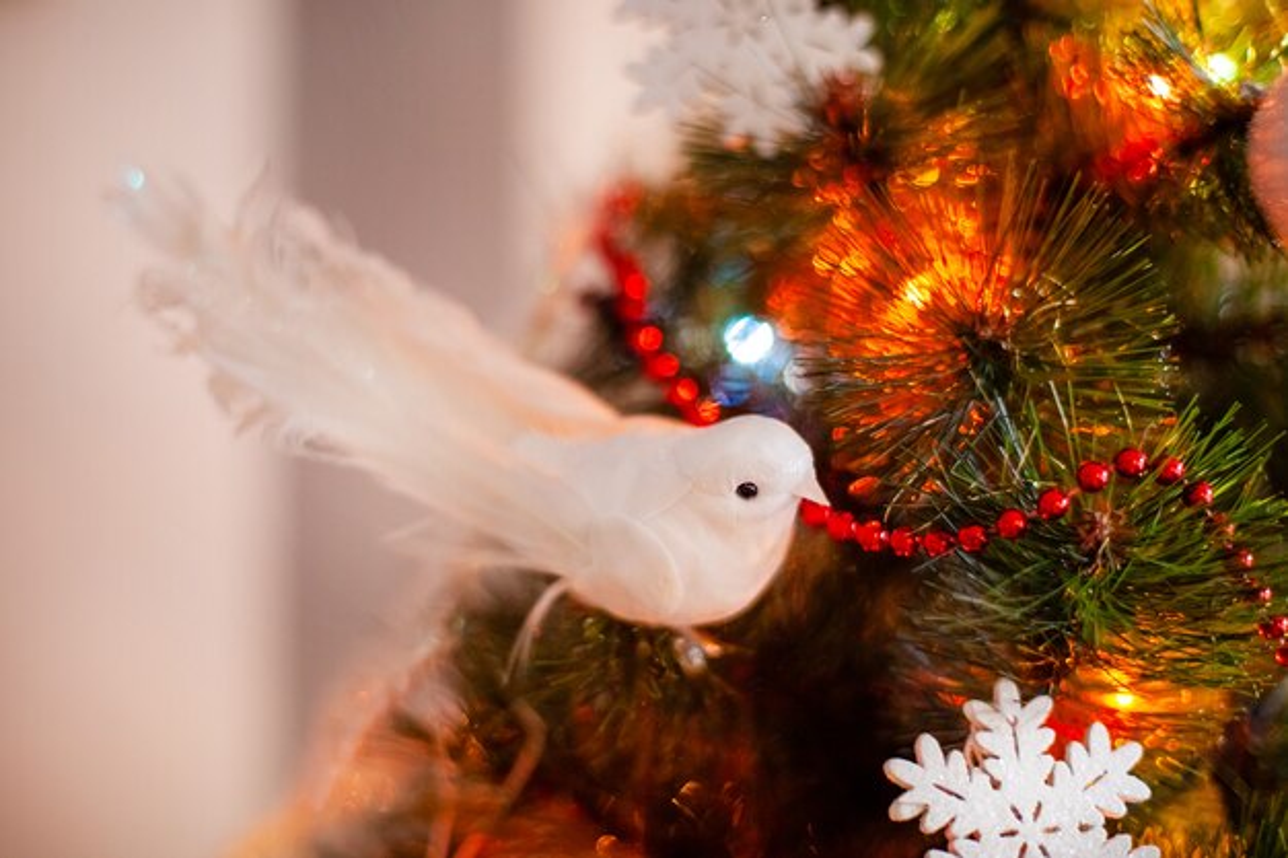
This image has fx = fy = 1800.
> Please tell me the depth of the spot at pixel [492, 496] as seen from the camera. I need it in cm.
It's roughly 35.9 cm from the lens.
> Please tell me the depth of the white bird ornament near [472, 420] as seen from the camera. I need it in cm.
It's roughly 36.3 cm from the lens.
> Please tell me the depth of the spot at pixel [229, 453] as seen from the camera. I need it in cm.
It's roughly 48.1 cm from the lens.
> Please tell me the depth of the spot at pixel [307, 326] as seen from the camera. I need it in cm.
It's roughly 36.1 cm from the lens.
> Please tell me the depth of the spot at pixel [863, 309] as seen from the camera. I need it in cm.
It's roughly 35.8 cm from the lens.
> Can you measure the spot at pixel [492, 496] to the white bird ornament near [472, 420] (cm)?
1.6 cm
